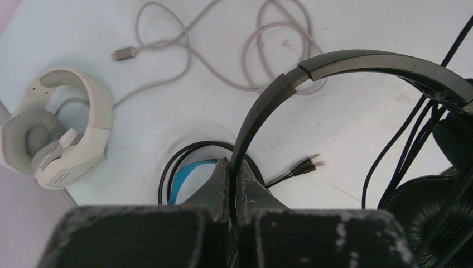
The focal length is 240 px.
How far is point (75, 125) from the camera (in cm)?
46.4
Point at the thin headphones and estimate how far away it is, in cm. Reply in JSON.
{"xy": [447, 205], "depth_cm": 12.3}
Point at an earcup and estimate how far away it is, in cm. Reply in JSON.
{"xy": [33, 128], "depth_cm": 42.1}
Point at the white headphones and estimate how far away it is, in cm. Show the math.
Position in the image: (49, 153)
Edges: (34, 176), (90, 76)
Size in the image = sqrt((90 - 34)**2 + (176 - 76)**2) = 115 px
Real size ~ 18.3 cm
Depth = focal length * real size / size in the image = 240 * 18.3 / 115 = 38.2 cm
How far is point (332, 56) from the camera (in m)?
0.103
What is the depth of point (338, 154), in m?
0.340
